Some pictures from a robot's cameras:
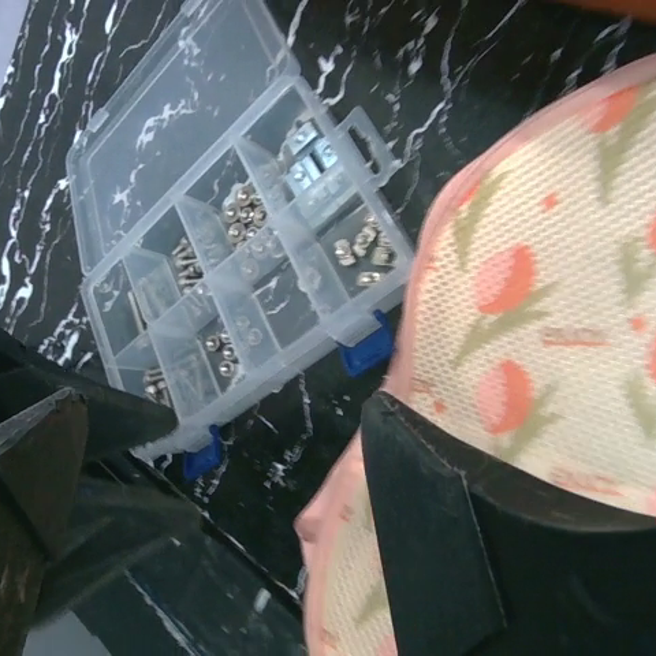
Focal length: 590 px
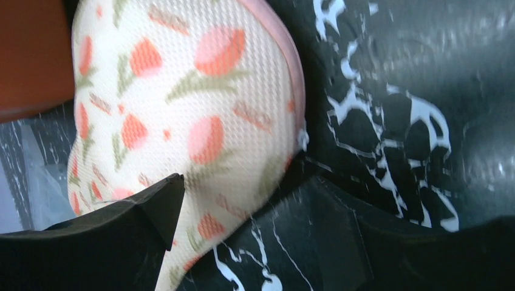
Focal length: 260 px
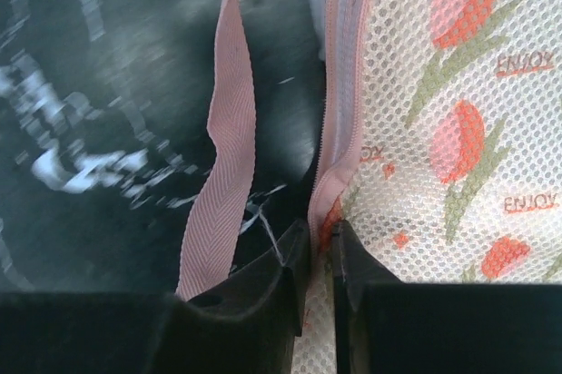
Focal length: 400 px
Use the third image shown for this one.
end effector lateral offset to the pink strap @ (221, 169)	left by 3.2 centimeters
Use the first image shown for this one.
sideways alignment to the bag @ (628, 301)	right by 14.3 centimeters
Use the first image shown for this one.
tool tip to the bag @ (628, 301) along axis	5.9 centimeters
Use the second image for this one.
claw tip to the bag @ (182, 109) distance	5.1 centimeters
